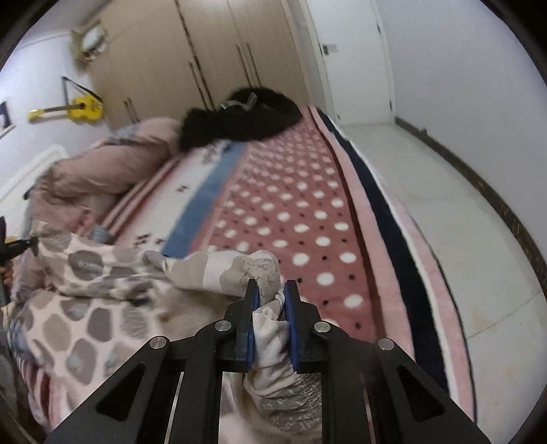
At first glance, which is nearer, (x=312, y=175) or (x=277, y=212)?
(x=277, y=212)

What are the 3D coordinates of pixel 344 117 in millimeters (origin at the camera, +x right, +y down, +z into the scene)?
(891, -1353, 2087)

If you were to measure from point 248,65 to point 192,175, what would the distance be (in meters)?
1.40

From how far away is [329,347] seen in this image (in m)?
0.06

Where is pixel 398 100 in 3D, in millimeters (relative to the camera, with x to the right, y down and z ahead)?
(1498, -1528, 1720)

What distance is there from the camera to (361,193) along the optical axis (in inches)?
13.44

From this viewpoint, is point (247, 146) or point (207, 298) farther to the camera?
point (247, 146)

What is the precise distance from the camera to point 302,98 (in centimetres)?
153.5

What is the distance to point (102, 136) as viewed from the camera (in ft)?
5.28

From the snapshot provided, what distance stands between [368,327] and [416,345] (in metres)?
0.06

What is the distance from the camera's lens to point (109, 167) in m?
0.68

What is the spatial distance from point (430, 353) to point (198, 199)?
20.46 inches

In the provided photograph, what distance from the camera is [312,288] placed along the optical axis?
8.89 inches

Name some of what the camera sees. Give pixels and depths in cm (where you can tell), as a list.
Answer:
- small yellow guitar (72, 109)
- bed (307, 211): 33.4 cm

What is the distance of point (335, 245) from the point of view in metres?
0.27

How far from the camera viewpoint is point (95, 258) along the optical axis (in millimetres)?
272

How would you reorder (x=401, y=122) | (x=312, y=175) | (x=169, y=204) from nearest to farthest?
1. (x=312, y=175)
2. (x=169, y=204)
3. (x=401, y=122)

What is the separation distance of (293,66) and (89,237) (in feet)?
5.93
